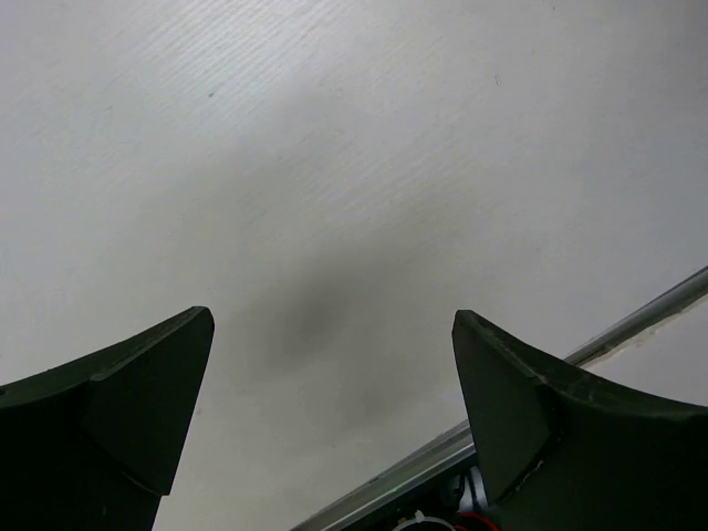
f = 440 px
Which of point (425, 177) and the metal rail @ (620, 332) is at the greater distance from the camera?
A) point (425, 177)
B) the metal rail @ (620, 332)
B
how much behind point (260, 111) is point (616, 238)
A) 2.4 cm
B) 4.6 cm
B
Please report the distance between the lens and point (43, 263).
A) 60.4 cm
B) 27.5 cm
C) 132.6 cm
B
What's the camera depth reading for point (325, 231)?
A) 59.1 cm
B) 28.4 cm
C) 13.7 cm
B
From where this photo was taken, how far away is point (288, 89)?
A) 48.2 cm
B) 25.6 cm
B
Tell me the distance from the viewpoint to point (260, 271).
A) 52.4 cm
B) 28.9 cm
B
